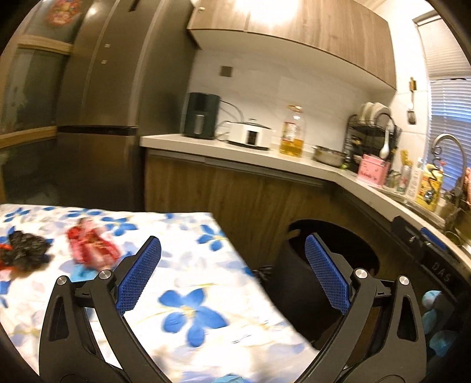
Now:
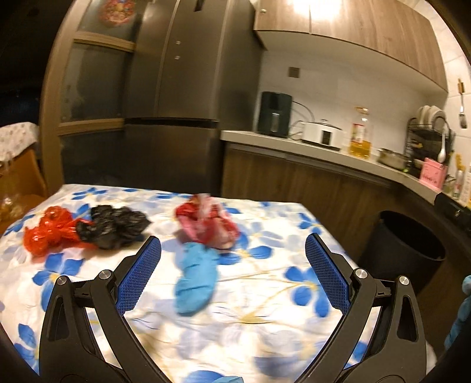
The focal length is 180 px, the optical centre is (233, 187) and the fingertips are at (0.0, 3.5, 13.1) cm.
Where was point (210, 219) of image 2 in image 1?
[86, 243]
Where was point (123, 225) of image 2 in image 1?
[28, 250]
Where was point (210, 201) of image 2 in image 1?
[91, 225]
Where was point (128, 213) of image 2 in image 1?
[31, 239]
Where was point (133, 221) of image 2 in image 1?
[34, 247]
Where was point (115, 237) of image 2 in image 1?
[26, 260]
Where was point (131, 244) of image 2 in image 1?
[41, 266]
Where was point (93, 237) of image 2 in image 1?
[12, 261]
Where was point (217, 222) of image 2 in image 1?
[90, 247]
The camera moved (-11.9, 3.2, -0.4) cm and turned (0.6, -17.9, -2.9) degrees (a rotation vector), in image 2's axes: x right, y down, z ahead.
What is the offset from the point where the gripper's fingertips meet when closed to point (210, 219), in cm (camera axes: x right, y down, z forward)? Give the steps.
Same point in image 1: (86, 243)
Lens distortion: too large to triangulate
Estimated depth ≈ 24.9 cm
Right of the camera = (x - centre x) × depth / focal length = (210 - 233) × 24.9 / 180 = -3.2 cm
Down from the camera = (y - centre y) × depth / focal length = (219 - 187) × 24.9 / 180 = 4.4 cm
From the fingertips = (right, down, depth) - fingertips = (-3.2, 4.4, 24.9) - (0.0, 3.5, 13.1) = (-3.2, 0.9, 11.8) cm
Between the fingers? no
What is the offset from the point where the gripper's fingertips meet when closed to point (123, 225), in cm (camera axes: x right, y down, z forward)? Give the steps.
Same point in image 1: (28, 250)
Lens distortion: too large to triangulate
Estimated depth ≈ 21.1 cm
Right of the camera ≈ -15.3 cm
Down from the camera ≈ 5.3 cm
From the fingertips = (right, down, depth) - fingertips = (-15.3, 5.3, 21.1) - (0.0, 3.5, 13.1) = (-15.3, 1.8, 8.0) cm
Between the fingers? no
